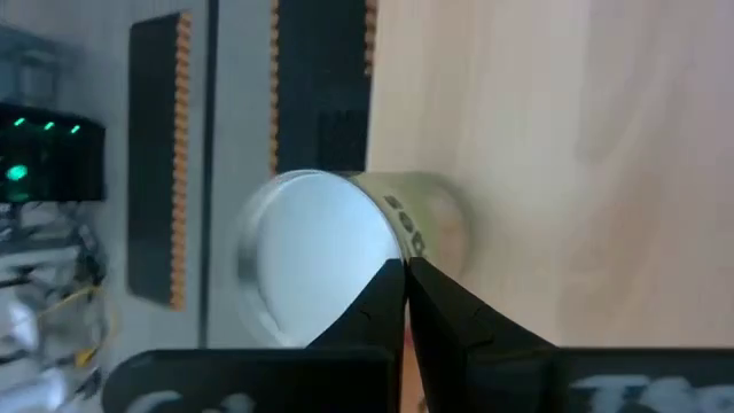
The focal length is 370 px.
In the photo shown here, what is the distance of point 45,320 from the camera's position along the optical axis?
7.756ft

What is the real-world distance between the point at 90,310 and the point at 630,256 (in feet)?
9.34

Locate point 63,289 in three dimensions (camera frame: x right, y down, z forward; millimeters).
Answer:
(-1960, 506, 2342)

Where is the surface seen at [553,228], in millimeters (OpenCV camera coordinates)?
(90, 9, 183)

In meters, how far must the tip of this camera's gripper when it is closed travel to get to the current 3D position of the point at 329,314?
0.04

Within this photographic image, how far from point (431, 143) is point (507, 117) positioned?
4.2 centimetres

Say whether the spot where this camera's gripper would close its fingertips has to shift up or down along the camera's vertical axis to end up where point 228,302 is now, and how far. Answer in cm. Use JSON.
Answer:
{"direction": "down", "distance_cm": 40.2}

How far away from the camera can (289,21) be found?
1.46 meters

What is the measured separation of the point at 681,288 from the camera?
0.526 ft

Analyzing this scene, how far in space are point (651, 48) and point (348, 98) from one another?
1.25 metres

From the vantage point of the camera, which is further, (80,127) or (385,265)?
(80,127)

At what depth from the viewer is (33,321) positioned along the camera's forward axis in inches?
90.14

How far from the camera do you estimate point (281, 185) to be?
0.14 m

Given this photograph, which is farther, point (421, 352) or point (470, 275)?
point (470, 275)

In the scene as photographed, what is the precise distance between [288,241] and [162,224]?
2.05 meters

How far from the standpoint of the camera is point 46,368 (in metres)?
2.39

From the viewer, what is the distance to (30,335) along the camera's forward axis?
232.7 centimetres

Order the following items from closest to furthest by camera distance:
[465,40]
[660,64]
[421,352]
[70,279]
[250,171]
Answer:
[421,352] < [660,64] < [465,40] < [250,171] < [70,279]

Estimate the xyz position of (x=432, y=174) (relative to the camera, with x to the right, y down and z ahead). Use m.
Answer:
(0.035, -0.020, 0.211)

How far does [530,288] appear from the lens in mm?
188

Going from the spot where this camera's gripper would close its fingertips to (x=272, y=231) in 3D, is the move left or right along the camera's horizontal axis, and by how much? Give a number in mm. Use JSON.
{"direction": "left", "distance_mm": 46}

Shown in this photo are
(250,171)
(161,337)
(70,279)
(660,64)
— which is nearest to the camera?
(660,64)

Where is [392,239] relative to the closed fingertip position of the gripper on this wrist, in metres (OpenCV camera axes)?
(-0.003, -0.010, 0.010)

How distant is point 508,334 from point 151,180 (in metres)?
2.20

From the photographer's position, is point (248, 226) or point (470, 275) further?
point (470, 275)

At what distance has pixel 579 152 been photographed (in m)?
0.18

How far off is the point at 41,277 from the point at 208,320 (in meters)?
1.58
